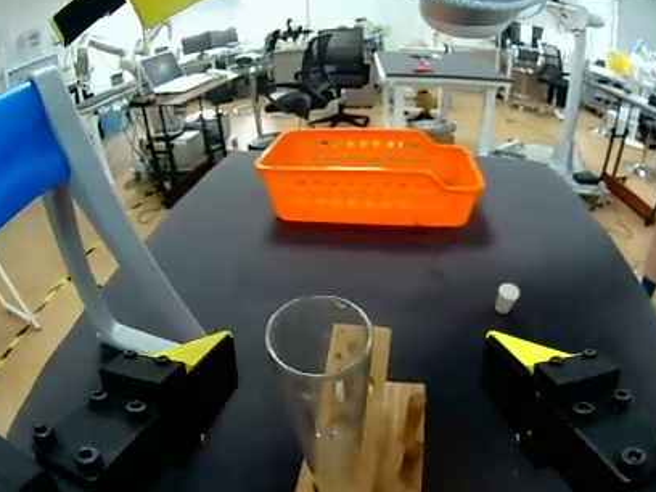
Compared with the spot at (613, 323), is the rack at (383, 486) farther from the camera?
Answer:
no
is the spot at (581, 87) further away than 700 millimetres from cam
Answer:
yes
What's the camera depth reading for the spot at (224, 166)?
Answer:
approx. 651 millimetres
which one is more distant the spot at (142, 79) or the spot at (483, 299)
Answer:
the spot at (142, 79)
